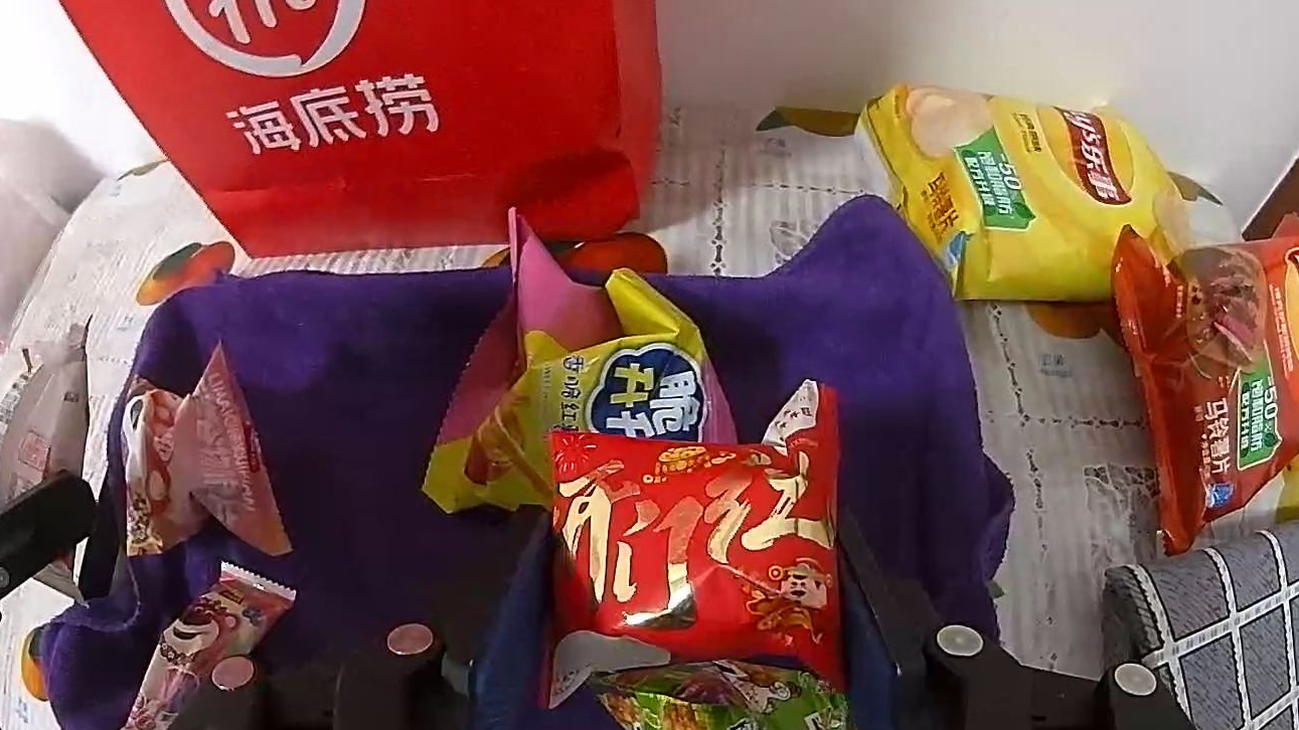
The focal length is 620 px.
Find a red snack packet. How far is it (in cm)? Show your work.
Pixel: (691, 551)
Endpoints: (559, 551), (834, 533)
Span in pixels = sqrt((834 - 559)^2 + (551 - 533)^2) = 276 px
Actual span ≈ 4.4 cm
Distance = focal length * actual span / span in pixels = 620 * 4.4 / 276 = 9.9 cm
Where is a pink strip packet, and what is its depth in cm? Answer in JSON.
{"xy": [227, 619], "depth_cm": 15.6}
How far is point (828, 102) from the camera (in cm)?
31.2
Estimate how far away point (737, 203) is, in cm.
28.1
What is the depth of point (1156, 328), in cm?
19.2
